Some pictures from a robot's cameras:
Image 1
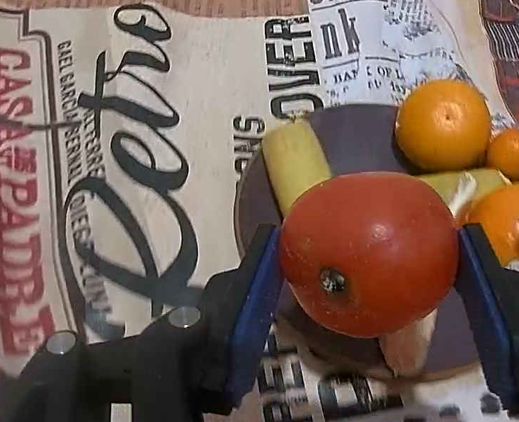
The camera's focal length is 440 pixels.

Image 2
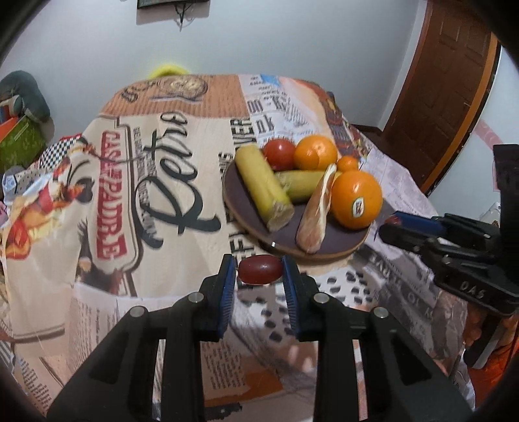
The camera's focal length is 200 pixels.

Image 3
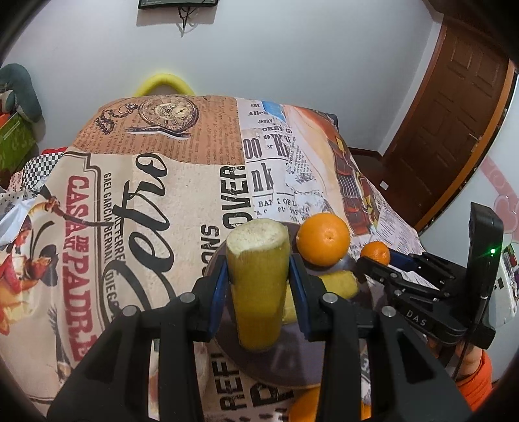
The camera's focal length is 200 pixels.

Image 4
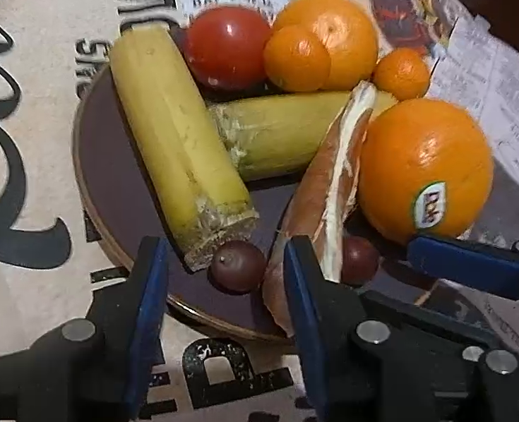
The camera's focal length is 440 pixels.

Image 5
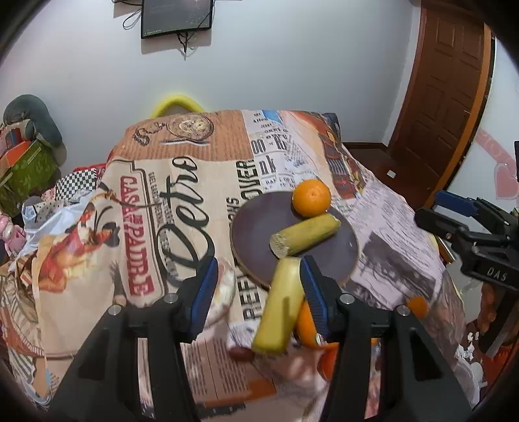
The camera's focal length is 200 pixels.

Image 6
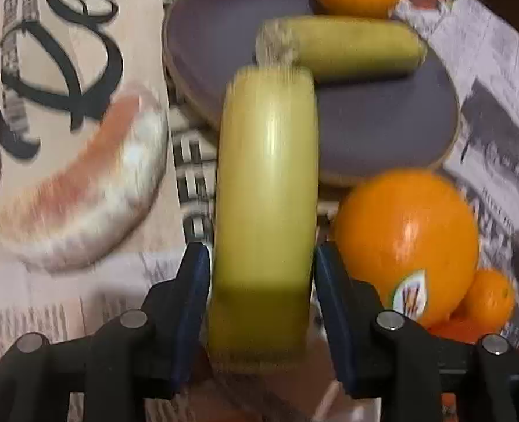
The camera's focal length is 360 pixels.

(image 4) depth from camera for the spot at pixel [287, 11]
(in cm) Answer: 22.5 cm
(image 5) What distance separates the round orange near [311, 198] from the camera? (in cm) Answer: 30.6 cm
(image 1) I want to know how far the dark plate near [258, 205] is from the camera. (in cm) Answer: 24.9 cm
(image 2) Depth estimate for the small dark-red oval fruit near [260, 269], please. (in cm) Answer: 11.3 cm
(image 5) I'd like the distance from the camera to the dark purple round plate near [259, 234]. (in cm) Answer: 28.9 cm
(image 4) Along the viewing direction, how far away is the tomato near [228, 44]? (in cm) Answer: 20.2 cm
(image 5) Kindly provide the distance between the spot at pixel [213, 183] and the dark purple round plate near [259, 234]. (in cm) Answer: 15.2 cm
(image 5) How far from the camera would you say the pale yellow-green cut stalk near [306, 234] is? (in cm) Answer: 26.7 cm
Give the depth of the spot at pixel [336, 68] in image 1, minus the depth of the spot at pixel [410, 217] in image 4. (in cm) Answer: 16.7 cm
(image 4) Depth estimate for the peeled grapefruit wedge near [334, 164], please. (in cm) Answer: 16.0 cm
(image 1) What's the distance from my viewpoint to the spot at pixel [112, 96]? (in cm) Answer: 30.6 cm
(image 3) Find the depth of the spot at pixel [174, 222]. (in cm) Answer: 23.1 cm
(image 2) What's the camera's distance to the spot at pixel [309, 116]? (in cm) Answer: 39.2 cm
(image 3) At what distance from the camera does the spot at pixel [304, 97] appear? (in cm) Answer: 121.2 cm
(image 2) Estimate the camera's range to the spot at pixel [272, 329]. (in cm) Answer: 14.7 cm
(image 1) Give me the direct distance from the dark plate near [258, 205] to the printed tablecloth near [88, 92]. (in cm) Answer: 17.2 cm
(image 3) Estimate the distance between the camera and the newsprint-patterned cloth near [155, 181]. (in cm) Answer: 25.1 cm
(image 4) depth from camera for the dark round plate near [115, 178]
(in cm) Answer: 17.0 cm
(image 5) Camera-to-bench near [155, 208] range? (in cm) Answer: 31.4 cm
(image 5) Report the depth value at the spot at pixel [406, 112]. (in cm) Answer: 145.0 cm
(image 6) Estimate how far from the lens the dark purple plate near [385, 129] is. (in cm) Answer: 19.5 cm
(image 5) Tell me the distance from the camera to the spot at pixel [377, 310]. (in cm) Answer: 6.5 cm
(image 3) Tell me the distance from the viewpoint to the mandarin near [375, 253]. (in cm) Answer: 18.5 cm
